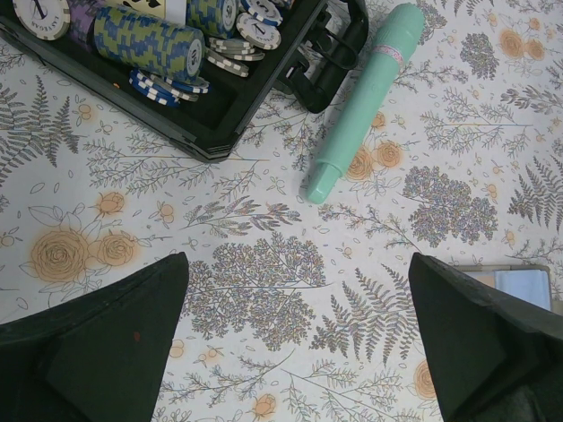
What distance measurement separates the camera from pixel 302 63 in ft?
1.11

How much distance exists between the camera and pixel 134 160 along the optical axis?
34.2 centimetres

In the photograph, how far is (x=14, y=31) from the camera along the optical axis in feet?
0.95

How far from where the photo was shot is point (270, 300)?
354 millimetres

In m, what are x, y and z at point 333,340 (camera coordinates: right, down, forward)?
(0.050, 0.123, 0.364)

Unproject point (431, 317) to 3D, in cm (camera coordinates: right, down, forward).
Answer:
(5.0, 3.5, 12.3)

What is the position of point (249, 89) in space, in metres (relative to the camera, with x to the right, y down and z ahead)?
(-0.026, -0.101, 0.322)

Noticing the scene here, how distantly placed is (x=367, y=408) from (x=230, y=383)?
0.14 m

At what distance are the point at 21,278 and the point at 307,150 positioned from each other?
0.26 metres

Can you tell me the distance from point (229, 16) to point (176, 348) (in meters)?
0.27

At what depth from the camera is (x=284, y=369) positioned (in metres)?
0.35

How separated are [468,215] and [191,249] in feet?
1.00

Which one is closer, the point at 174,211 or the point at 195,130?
the point at 195,130

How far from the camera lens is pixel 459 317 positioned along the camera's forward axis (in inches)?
3.95

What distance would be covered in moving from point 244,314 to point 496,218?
0.31 meters

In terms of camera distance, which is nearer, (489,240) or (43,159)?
(43,159)

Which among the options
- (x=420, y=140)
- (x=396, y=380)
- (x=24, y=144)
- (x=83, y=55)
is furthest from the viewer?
(x=420, y=140)

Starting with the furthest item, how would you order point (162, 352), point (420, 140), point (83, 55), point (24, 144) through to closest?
point (420, 140)
point (24, 144)
point (83, 55)
point (162, 352)

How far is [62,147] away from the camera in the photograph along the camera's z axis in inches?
12.96

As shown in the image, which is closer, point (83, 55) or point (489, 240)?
point (83, 55)

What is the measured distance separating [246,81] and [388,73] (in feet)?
0.50

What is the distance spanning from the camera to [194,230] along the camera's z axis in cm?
34.6

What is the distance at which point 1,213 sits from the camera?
0.31 m
